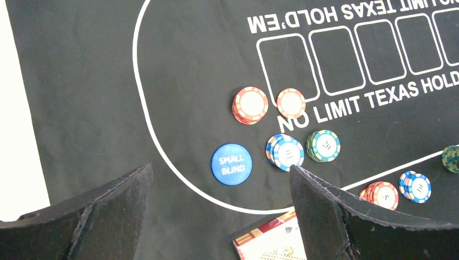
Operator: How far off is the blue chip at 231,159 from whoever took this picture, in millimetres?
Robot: About 272 mm
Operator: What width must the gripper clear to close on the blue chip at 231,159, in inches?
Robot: About 1.9 in
